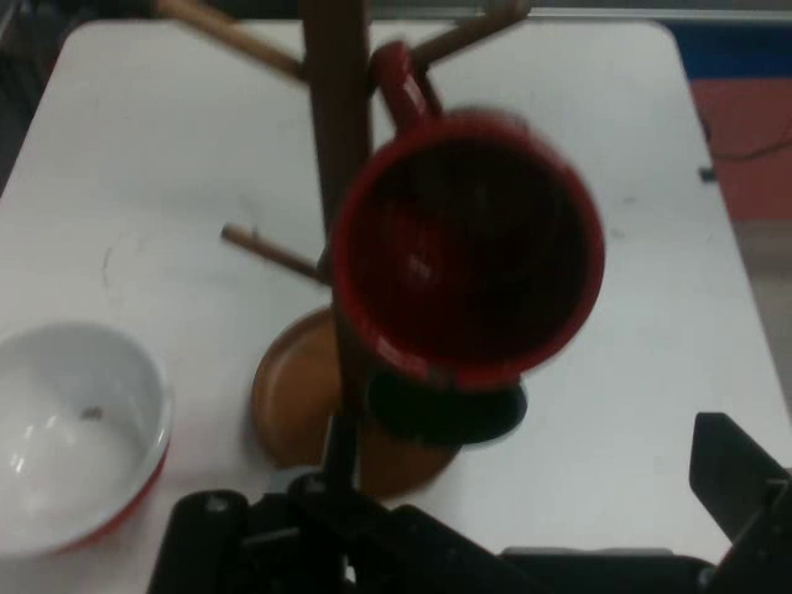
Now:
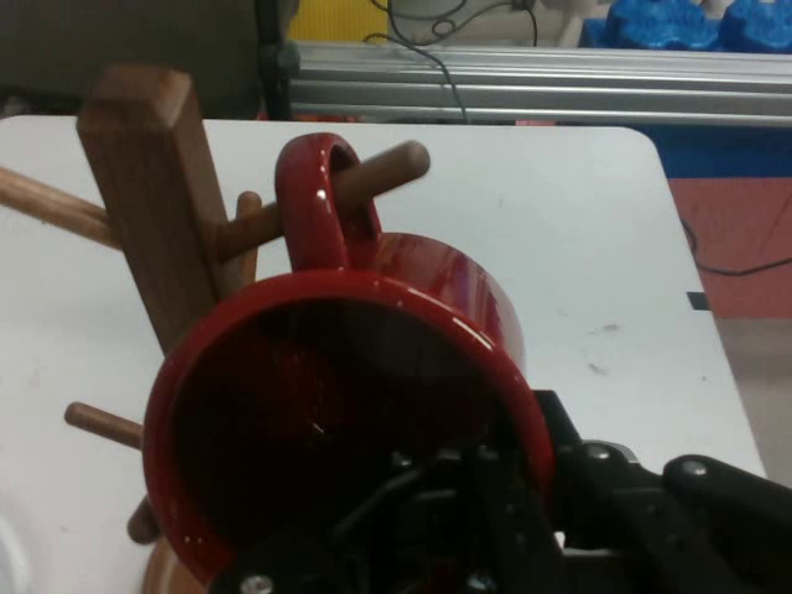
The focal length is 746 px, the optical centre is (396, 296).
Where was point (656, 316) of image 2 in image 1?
[670, 190]
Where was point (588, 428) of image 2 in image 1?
[608, 282]
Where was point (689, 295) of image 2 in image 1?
[700, 171]
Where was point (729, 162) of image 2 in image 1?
[746, 61]
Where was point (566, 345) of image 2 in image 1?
hidden
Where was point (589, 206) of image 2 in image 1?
[613, 95]
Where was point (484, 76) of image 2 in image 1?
out of view
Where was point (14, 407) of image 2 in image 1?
[126, 268]
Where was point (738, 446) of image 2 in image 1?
[735, 294]
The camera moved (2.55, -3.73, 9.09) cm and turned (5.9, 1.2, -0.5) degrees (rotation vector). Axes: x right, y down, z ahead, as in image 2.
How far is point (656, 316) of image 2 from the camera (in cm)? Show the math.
Match in image 1: (670, 190)
Lens distortion: small
Corrected for the turn = (670, 190) rotated by (-5.9, -1.2, 0.5) degrees = (651, 270)
Disparity in y = 270 - 316 = -46 px
Pixels from centre = 270 - 296 = -26 px
Depth = (focal length * move down - pixels from centre * move ahead) / disparity = (746 * (-3.73) - (-26) * 9.09) / (-46) = (-2782.58 - (-236.34)) / (-46) = -2546.24 / (-46) = 55.4 cm
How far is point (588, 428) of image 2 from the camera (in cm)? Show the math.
Match in image 1: (608, 282)
Lens distortion: small
Corrected for the turn = (608, 282) rotated by (-5.9, -1.2, 0.5) degrees = (592, 361)
Disparity in y = 361 - 428 = -67 px
Pixels from centre = 361 - 296 = 65 px
Depth = (focal length * move down - pixels from centre * move ahead) / disparity = (746 * (-3.73) - 65 * 9.09) / (-67) = (-2782.58 - 590.85) / (-67) = -3373.43 / (-67) = 50.3 cm
